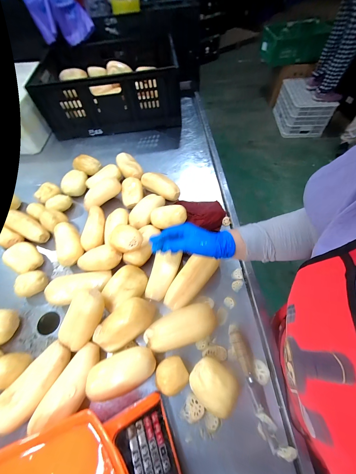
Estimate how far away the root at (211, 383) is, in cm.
39.2
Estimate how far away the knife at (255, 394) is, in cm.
39.9
